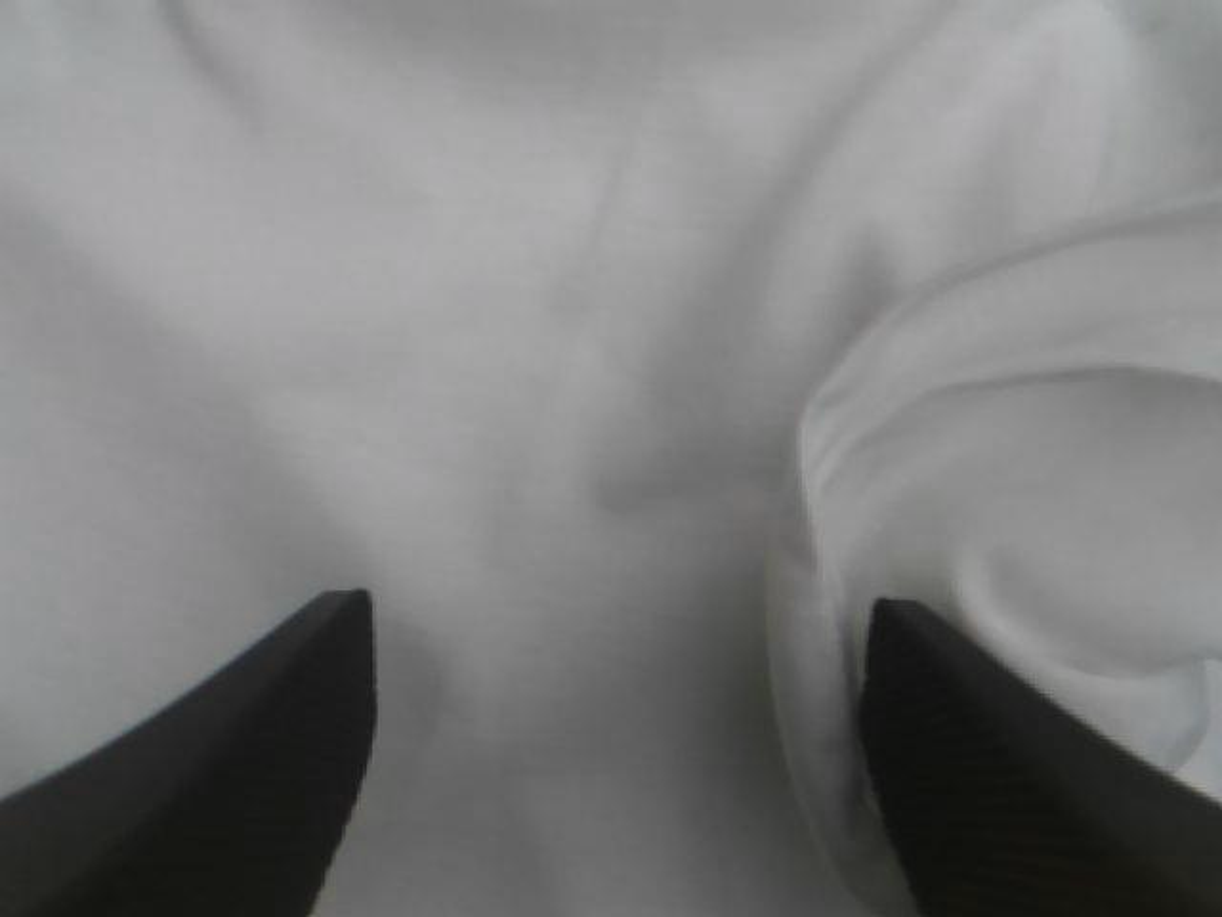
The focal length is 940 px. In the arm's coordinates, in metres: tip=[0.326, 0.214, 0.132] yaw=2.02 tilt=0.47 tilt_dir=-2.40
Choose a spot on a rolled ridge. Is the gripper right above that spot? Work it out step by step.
Rolled ridge: at (818, 650)
Going straight down, the gripper lands at: (651, 620)
Error right in the picture ≈ 0.026 m
Error up in the picture ≈ -0.001 m
Picture right, in the arm's axes = (cos(yaw), sin(yaw)) = (cos(2.02), sin(2.02)) = (-0.434, 0.901)
Picture up, in the arm's axes = (-sin(yaw), cos(yaw)) = (-0.901, -0.434)
Move = error right × picture right + error up × picture up = 0.026 × (-0.434, 0.901) + (-0.001) × (-0.901, -0.434) = (-0.010, 0.024) m
Target = tip + move = (0.326, 0.214) + (-0.010, 0.024) = (0.316, 0.238) m
Length of the move = √((-0.010)² + 0.024²) = 0.026 m
Lined up (within 0.02 m)? 0.026 ≥ 0.02, so no
